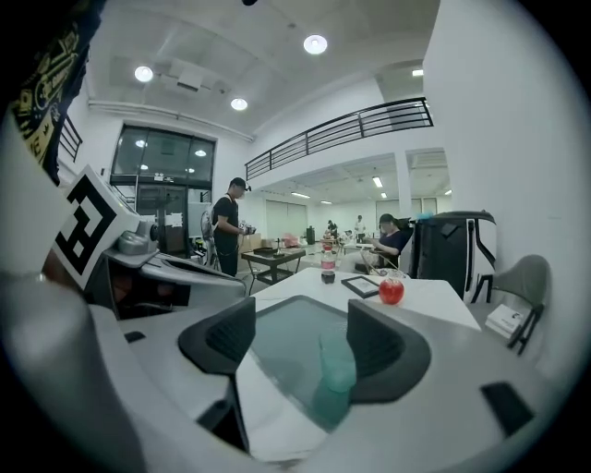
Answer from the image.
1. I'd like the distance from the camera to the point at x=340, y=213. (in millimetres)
The camera is 6433 mm from the point at x=340, y=213.
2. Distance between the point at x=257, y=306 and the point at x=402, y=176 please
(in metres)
Around 2.862 m.
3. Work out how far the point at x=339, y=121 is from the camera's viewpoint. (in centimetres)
Roughly 284.7 cm.
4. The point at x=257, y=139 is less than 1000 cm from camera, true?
Yes
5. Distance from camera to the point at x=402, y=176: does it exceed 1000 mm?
Yes
